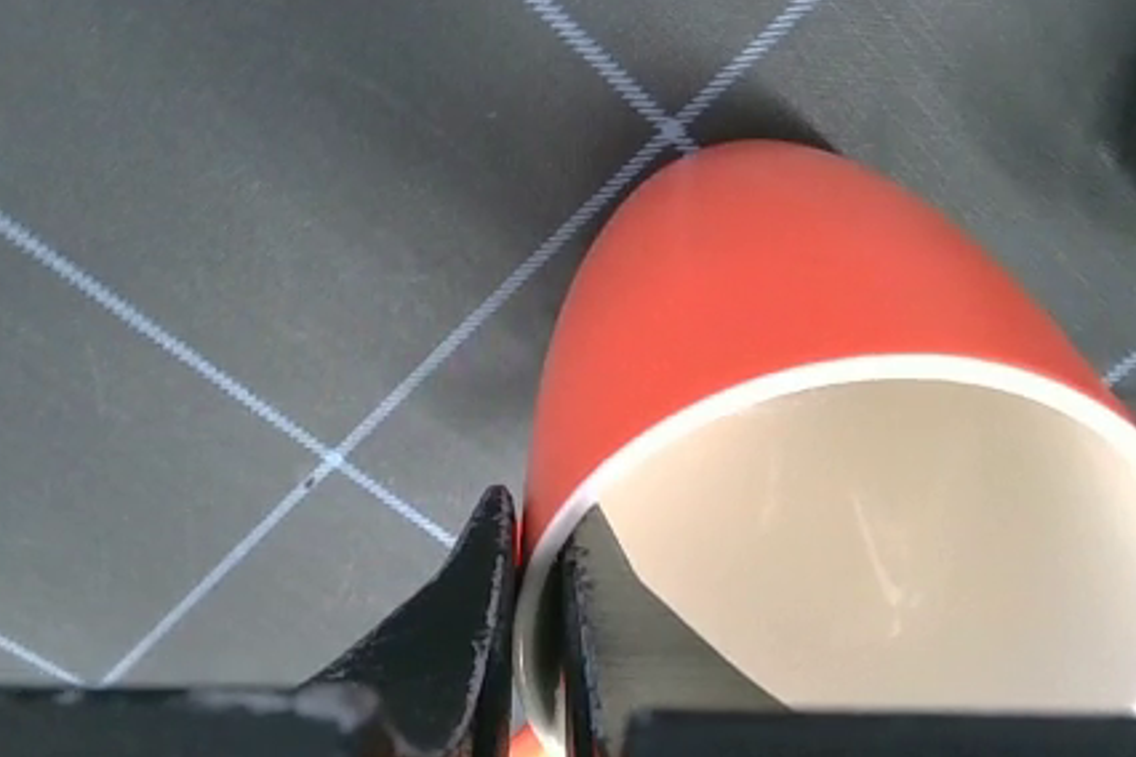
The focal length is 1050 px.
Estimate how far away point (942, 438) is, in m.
0.18
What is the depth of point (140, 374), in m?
0.22
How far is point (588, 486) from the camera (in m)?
0.12
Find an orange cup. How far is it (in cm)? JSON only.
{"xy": [841, 446], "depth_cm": 19.0}
